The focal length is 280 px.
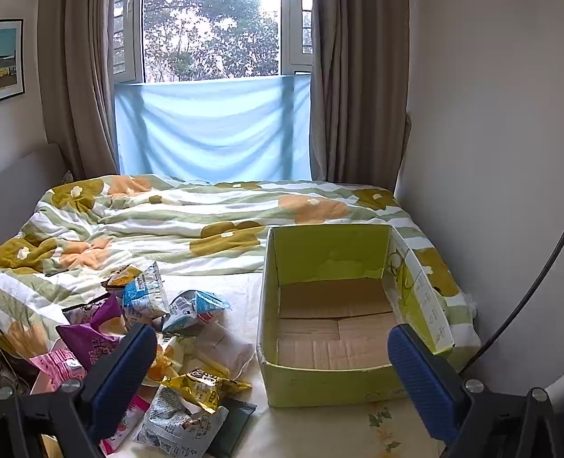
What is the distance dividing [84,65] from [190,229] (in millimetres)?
1202

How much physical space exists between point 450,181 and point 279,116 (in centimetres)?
104.0

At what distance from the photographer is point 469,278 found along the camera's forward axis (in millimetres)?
902

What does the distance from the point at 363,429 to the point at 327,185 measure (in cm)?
128.6

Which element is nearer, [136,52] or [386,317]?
[386,317]

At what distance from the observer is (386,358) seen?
0.389 metres

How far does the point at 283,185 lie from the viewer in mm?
1453

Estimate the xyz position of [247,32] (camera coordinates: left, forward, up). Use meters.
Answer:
(0.188, 1.327, 1.179)

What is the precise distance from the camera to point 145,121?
1.500 m

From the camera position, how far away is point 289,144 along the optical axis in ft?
5.491

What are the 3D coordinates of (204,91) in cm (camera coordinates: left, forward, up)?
(45.4, 146.2, 83.8)

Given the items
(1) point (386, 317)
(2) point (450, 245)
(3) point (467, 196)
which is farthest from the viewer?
(2) point (450, 245)

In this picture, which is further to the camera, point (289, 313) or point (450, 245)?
point (450, 245)

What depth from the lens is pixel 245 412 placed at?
1.035 ft

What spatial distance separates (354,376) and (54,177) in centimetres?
181.6

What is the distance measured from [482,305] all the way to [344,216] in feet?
2.266

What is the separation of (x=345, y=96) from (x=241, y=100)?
2.000 ft

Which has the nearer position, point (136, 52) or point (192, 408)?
point (192, 408)

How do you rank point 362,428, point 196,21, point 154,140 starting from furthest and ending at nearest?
point 154,140 > point 196,21 > point 362,428

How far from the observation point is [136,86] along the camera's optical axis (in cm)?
137.1

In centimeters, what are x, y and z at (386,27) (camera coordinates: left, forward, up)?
(-59.1, 114.9, 113.7)

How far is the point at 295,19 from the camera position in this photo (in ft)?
4.215

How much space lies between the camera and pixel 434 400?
67mm
